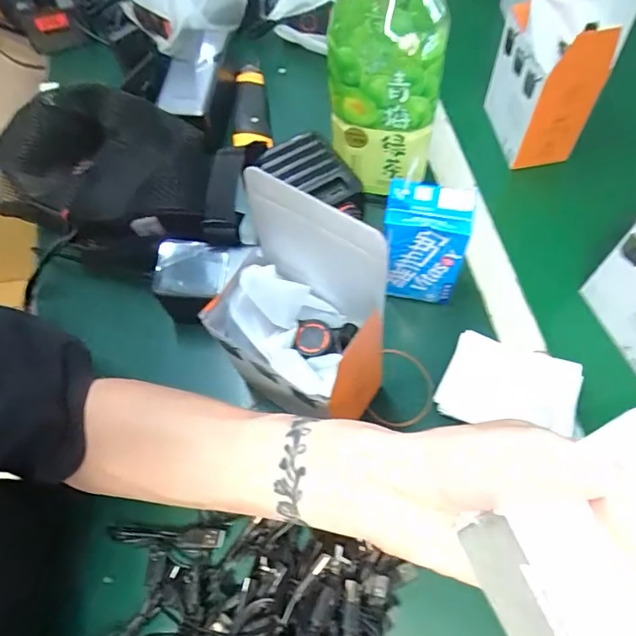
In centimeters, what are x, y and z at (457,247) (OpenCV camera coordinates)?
(10.3, -5.2, 34.6)

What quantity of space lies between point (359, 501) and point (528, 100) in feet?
1.276

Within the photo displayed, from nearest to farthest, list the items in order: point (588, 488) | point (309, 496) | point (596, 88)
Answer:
1. point (588, 488)
2. point (309, 496)
3. point (596, 88)

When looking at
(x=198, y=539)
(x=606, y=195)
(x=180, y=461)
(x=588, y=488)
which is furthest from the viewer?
(x=606, y=195)

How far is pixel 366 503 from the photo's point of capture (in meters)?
0.216

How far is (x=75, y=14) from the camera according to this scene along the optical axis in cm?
56.0

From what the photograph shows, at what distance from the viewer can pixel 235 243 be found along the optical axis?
406 mm

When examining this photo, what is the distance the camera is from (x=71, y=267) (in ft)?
1.486

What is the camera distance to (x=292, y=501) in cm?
24.1

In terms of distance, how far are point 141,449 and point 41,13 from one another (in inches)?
20.63

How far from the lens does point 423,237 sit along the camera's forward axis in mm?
350

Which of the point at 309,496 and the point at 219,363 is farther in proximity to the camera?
the point at 219,363

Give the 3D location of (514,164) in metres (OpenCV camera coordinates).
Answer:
(0.210, -0.163, 0.495)

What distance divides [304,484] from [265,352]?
88mm

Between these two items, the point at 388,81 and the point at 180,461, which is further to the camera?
the point at 388,81

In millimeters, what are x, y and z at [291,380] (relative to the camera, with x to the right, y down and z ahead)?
(-15, 38, 293)

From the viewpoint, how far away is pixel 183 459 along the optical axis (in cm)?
27.3

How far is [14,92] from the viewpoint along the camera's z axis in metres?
1.597

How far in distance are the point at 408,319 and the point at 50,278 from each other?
1.062ft

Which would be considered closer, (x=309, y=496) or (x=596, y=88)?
(x=309, y=496)

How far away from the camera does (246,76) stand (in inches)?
21.13

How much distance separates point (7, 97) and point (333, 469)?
6.053ft

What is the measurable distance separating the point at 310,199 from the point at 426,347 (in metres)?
0.212
